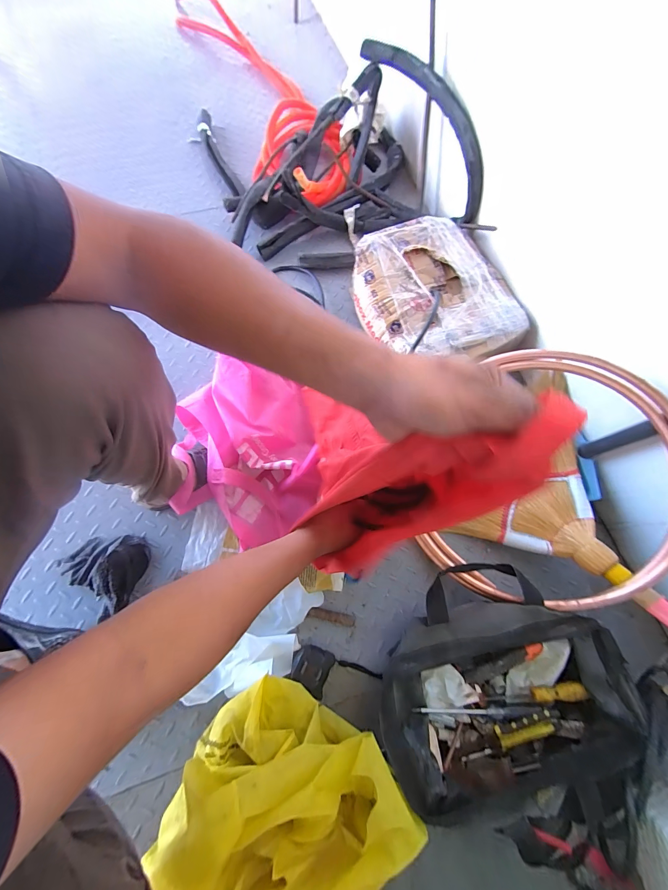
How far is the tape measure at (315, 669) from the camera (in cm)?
55.1
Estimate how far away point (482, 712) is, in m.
0.477
